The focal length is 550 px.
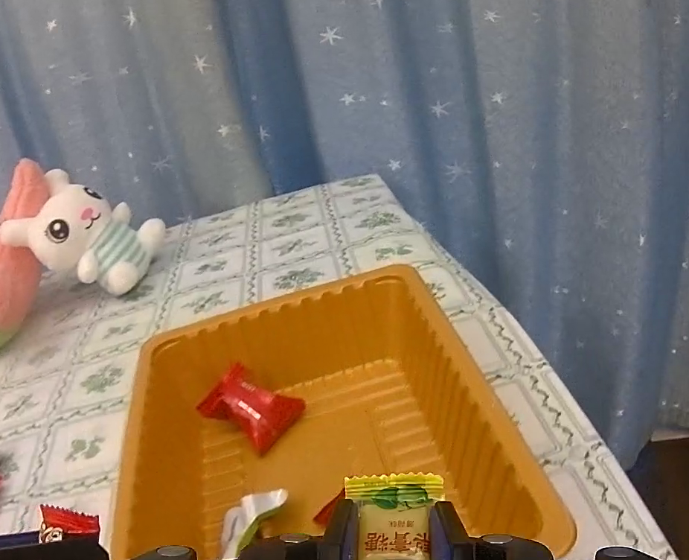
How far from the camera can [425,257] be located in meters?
0.555

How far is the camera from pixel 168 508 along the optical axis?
29.5 centimetres

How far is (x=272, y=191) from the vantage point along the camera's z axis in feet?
2.763

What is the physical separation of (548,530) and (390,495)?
10.6cm

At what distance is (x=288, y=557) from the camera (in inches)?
3.42

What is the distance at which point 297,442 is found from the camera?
0.370 meters

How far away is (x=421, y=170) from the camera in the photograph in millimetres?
864

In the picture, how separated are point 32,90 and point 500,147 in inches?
32.41

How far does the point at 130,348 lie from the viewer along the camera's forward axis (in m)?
0.525

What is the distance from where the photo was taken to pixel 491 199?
2.907 ft

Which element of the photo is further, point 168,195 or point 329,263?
point 168,195

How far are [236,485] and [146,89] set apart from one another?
71.3cm

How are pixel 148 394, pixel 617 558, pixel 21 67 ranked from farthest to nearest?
1. pixel 21 67
2. pixel 148 394
3. pixel 617 558

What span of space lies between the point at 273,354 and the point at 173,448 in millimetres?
107

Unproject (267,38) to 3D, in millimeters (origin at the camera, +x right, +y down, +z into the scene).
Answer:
(-120, -369, 789)

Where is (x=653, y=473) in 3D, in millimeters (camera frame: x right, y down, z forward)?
(708, 421, 1083)

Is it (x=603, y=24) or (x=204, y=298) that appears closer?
(x=204, y=298)

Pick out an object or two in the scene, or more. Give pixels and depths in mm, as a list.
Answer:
- yellow candy (396,548): 123 mm
